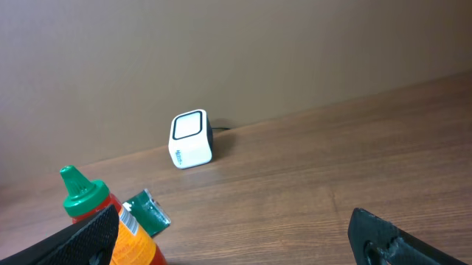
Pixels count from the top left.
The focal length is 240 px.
**Question:** Suppose a lens blur is added that grows stronger with distance from the camera. Which of the barcode or the green packet at [141, 205] would be more blurred?
[A] the barcode [B] the green packet
**Answer:** B

**Question:** Would cropping away the left half of the photo leave the green lid in it?
[A] yes [B] no
**Answer:** B

**Question:** Would a sideways shift to the camera's right take the gripper away from or toward the green lid?
[A] toward [B] away from
**Answer:** B

